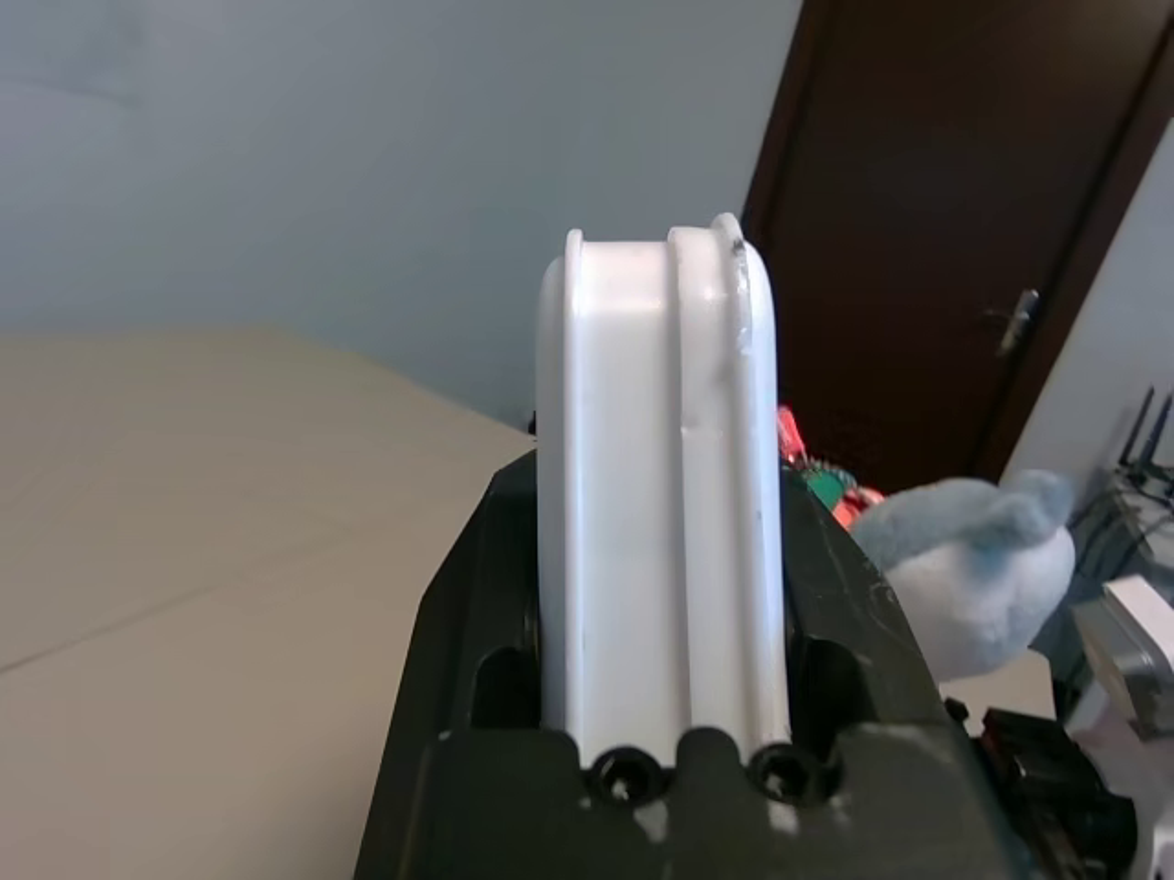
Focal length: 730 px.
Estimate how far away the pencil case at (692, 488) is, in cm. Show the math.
Real span ≈ 2.8 cm
Endpoints: (538, 494), (776, 486)
Span in the image = √((776 - 538)² + (494 - 486)²) = 238 px
Distance = focal length × real span / span in the image = 730 × 2.8 / 238 = 8.6 cm
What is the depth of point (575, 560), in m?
0.084
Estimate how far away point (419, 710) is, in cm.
7.3
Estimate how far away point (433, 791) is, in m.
0.064
